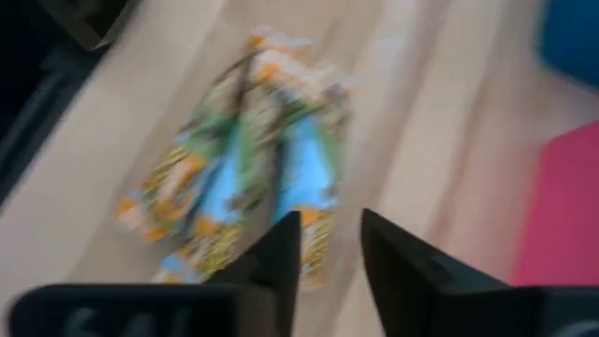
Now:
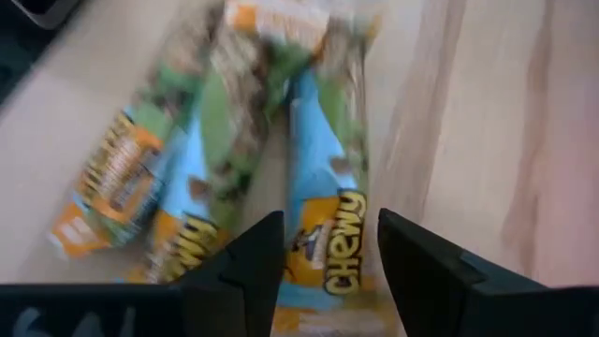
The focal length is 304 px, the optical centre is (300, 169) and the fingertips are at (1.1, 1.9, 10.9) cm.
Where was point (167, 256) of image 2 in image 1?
[206, 245]
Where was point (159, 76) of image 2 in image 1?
[203, 116]
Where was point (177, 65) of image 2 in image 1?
[217, 109]
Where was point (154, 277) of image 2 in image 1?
[197, 257]
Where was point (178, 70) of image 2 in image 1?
[218, 113]
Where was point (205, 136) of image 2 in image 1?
[236, 166]
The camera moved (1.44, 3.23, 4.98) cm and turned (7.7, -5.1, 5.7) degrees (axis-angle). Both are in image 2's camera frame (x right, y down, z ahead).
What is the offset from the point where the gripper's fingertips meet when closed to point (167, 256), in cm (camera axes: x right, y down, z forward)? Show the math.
Match in image 1: (206, 245)
Lens distortion: small
With the camera's turn undone = (206, 245) rotated by (-7.7, 5.1, -5.7) degrees = (242, 296)
Disparity in x = 242 - 167 = 75 px
Pixels from centre = 242 - 300 = -58 px
Depth = (focal length * move right - pixels from centre * move ahead) / disparity = (304 * 1.44 - (-58) * 4.98) / 75 = (437.76 - (-288.84)) / 75 = 726.6 / 75 = 9.7 cm
Right of the camera = (x - centre x) * depth / focal length = (167 - 300) * 9.7 / 304 = -4.2 cm
Down from the camera = (y - centre y) * depth / focal length = (256 - 169) * 9.7 / 304 = 2.8 cm
From the fingertips = (right, down, depth) - fingertips = (-4.2, 2.8, 9.7) - (1.1, 1.9, 10.9) = (-5.3, 0.9, -1.2) cm
Is that point where the fingertips would close? no
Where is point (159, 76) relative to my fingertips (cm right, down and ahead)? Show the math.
Match in image 1: (203, 116)
Lens distortion: small
With the camera's turn undone = (203, 116) rotated by (-7.7, 5.1, -5.7) degrees = (230, 166)
Disparity in y = 166 - 76 = 90 px
Pixels from centre = 166 - 169 = -3 px
Depth = (focal length * move down - pixels from centre * move ahead) / disparity = (304 * 3.23 - (-3) * 4.98) / 90 = (981.92 - (-14.94)) / 90 = 996.86 / 90 = 11.1 cm
Right of the camera = (x - centre x) * depth / focal length = (159 - 300) * 11.1 / 304 = -5.1 cm
Down from the camera = (y - centre y) * depth / focal length = (76 - 169) * 11.1 / 304 = -3.4 cm
From the fingertips = (right, down, depth) - fingertips = (-5.1, -3.4, 11.1) - (1.1, 1.9, 10.9) = (-6.2, -5.3, 0.2) cm
Is that point where the fingertips would close? no
